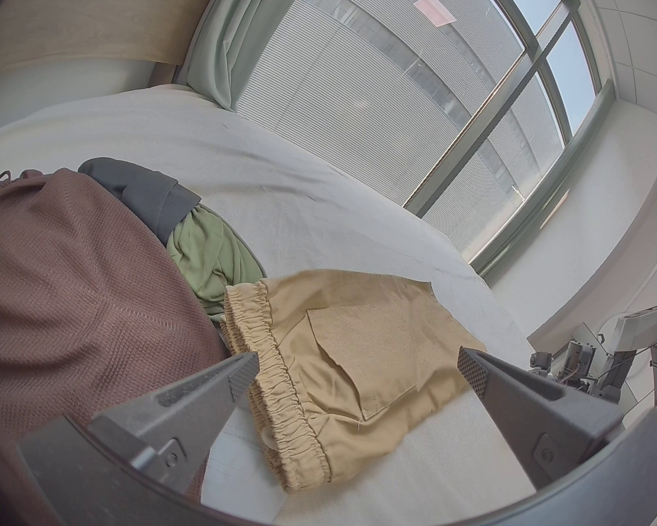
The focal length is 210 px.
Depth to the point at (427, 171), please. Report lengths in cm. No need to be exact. roughly 129cm
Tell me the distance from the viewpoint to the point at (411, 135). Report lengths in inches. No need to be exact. roughly 44in
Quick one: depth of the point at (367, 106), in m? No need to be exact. roughly 0.98m
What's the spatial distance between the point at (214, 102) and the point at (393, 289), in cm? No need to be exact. roughly 102cm
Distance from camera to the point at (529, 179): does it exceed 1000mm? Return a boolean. true
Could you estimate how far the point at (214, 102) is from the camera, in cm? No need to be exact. roughly 72cm
